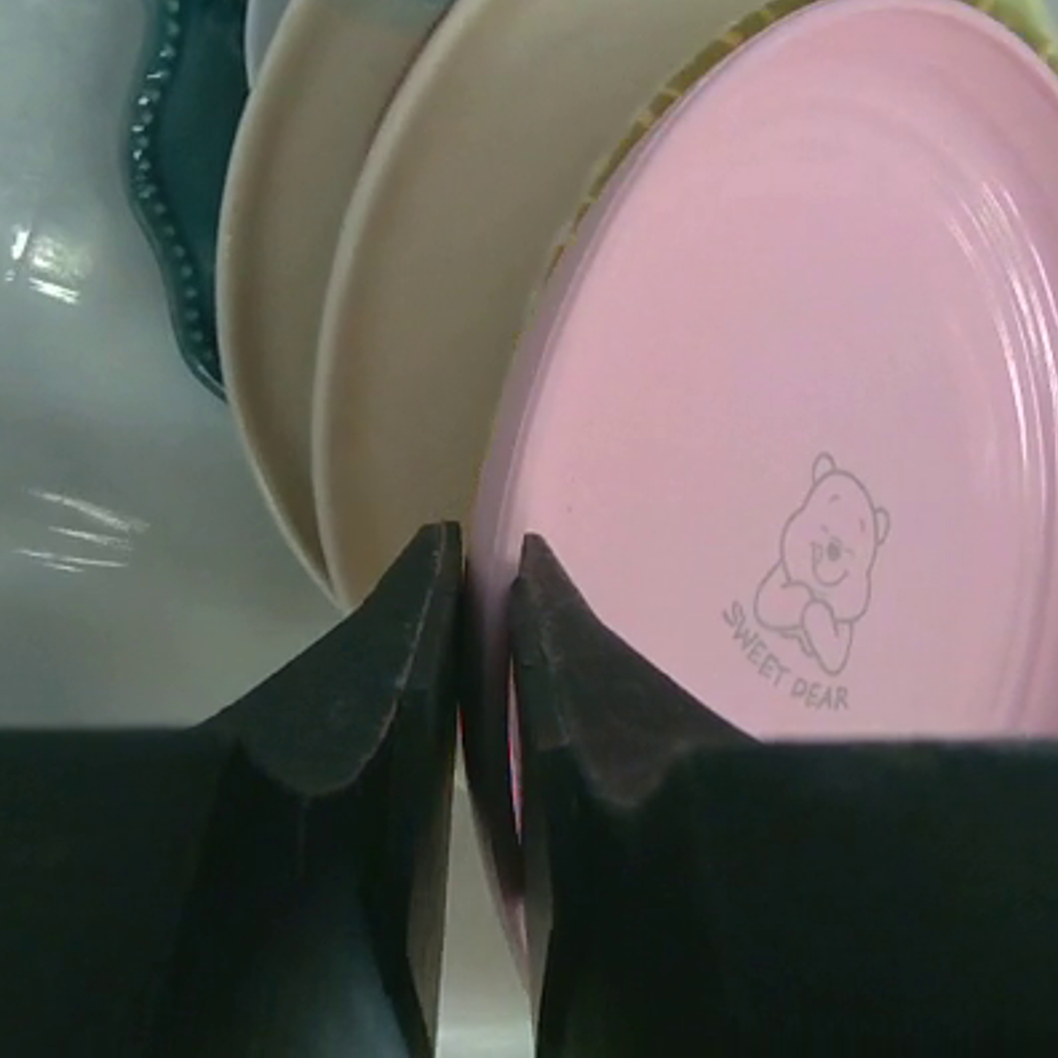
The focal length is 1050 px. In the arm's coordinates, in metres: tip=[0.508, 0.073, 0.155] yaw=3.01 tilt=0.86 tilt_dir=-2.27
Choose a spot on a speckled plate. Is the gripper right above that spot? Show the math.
Speckled plate: at (188, 102)
Going straight down, the gripper lands at: (381, 501)
Gap right in the image ≈ -0.011 m
Gap up in the image ≈ 0.070 m
Image right, in the arm's axes = (cos(yaw), sin(yaw)) = (cos(3.01), sin(3.01)) = (-0.991, 0.131)
Image up, in the arm's axes = (-sin(yaw), cos(yaw)) = (-0.131, -0.991)
Move = gap right × image right + gap up × image up = -0.011 × (-0.991, 0.131) + 0.070 × (-0.131, -0.991) = (0.002, -0.071) m
Target = tip + move = (0.508, 0.073) + (0.002, -0.071) = (0.510, 0.002) m
Distance to move = √(0.002² + (-0.071)²) = 0.071 m
Lined up (within 0.02 m)? 0.071 ≥ 0.02, so no
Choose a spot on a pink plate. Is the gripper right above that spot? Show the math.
Pink plate: at (829, 418)
Going straight down, the gripper lands at: (381, 501)
Gap right in the image ≈ 0.077 m
Gap up in the image ≈ 0.011 m
Image right, in the arm's axes = (cos(yaw), sin(yaw)) = (cos(3.01), sin(3.01)) = (-0.991, 0.131)
Image up, in the arm's axes = (-sin(yaw), cos(yaw)) = (-0.131, -0.991)
Move = gap right × image right + gap up × image up = 0.077 × (-0.991, 0.131) + 0.011 × (-0.131, -0.991) = (-0.078, -0.001) m
Target = tip + move = (0.508, 0.073) + (-0.078, -0.001) = (0.430, 0.072) m
Distance to move = √((-0.078)² + (-0.001)²) = 0.078 m
Lined up (within 0.02 m)? 0.078 ≥ 0.02, so no
